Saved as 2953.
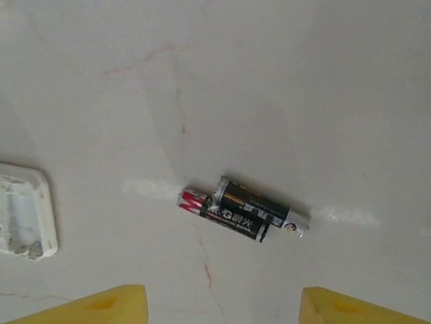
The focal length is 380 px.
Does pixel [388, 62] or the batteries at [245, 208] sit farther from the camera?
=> batteries at [245, 208]
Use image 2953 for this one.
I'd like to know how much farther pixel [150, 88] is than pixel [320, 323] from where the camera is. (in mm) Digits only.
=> 93
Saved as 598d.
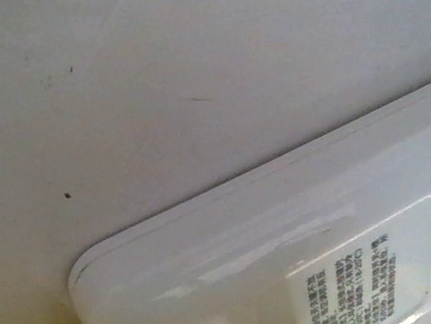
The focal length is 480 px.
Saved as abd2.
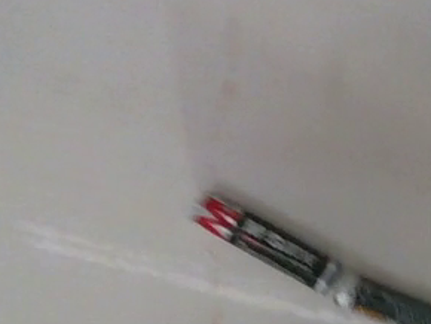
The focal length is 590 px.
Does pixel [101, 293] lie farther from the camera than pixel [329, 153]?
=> Yes.
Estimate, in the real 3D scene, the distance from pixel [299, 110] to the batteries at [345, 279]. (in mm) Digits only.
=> 48
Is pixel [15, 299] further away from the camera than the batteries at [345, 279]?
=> Yes.
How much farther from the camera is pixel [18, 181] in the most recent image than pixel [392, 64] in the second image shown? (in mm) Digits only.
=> 84
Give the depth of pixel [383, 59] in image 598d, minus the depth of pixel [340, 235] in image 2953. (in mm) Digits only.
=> -65
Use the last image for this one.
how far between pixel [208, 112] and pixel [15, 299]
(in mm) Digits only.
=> 91
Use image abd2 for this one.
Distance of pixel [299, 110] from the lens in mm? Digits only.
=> 157
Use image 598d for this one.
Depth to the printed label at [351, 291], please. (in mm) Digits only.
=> 92
